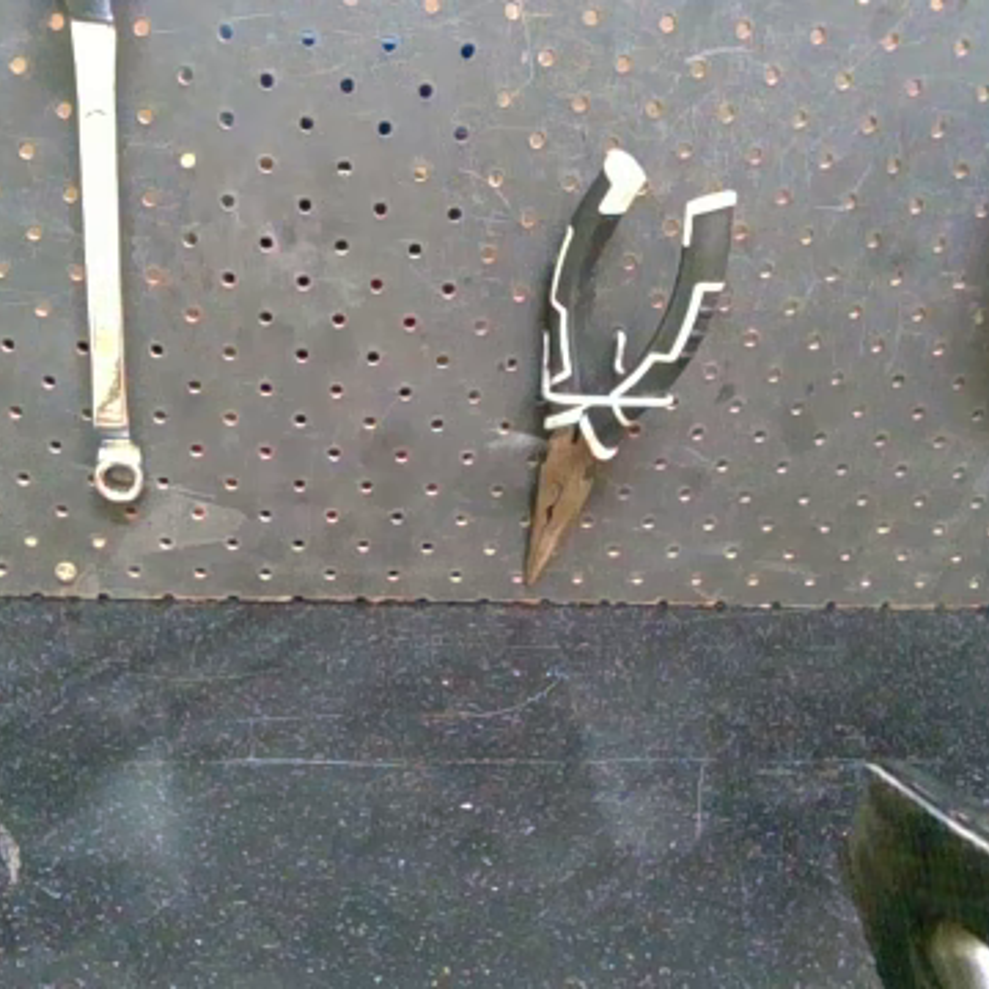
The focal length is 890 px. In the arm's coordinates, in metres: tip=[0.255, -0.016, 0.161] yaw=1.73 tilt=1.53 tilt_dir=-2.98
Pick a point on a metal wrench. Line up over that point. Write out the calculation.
Metal wrench: at (119, 476)
Where the gripper would land: below the picture
Offset right in the picture ≈ -0.113 m
Offset up in the picture ≈ 0.229 m
Picture right, in the arm's axes = (cos(yaw), sin(yaw)) = (cos(1.73), sin(1.73)) = (-0.159, 0.987)
Picture up, in the arm's axes = (-sin(yaw), cos(yaw)) = (-0.987, -0.159)
Move = offset right × picture right + offset up × picture up = -0.113 × (-0.159, 0.987) + 0.229 × (-0.987, -0.159) = (-0.208, -0.148) m
Target = tip + move = (0.255, -0.016) + (-0.208, -0.148) = (0.047, -0.164) m
Length of the move = √((-0.208)² + (-0.148)²) = 0.255 m
Already lined up (within 0.02 m)? 0.255 ≥ 0.02, so no
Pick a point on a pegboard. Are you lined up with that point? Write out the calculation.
Pegboard: at (973, 427)
Where the gripper would land: below the picture
Offset right in the picture ≈ 0.224 m
Offset up in the picture ≈ 0.277 m
Picture right, in the arm's axes = (cos(yaw), sin(yaw)) = (cos(1.73), sin(1.73)) = (-0.159, 0.987)
Picture up, in the arm's axes = (-sin(yaw), cos(yaw)) = (-0.987, -0.159)
Move = offset right × picture right + offset up × picture up = 0.224 × (-0.159, 0.987) + 0.277 × (-0.987, -0.159) = (-0.309, 0.177) m
Target = tip + move = (0.255, -0.016) + (-0.309, 0.177) = (-0.054, 0.161) m
Length of the move = √((-0.309)² + 0.177²) = 0.356 m
Lined up (within 0.02 m)? 0.356 ≥ 0.02, so no
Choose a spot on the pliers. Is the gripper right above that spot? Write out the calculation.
Pliers: at (600, 394)
Where the gripper would land: below the picture
Offset right in the picture ≈ 0.066 m
Offset up in the picture ≈ 0.253 m
Picture right, in the arm's axes = (cos(yaw), sin(yaw)) = (cos(1.73), sin(1.73)) = (-0.159, 0.987)
Picture up, in the arm's axes = (-sin(yaw), cos(yaw)) = (-0.987, -0.159)
Move = offset right × picture right + offset up × picture up = 0.066 × (-0.159, 0.987) + 0.253 × (-0.987, -0.159) = (-0.260, 0.025) m
Target = tip + move = (0.255, -0.016) + (-0.260, 0.025) = (-0.005, 0.009) m
Length of the move = √((-0.260)² + 0.025²) = 0.261 m
Lined up (within 0.02 m)? 0.261 ≥ 0.02, so no
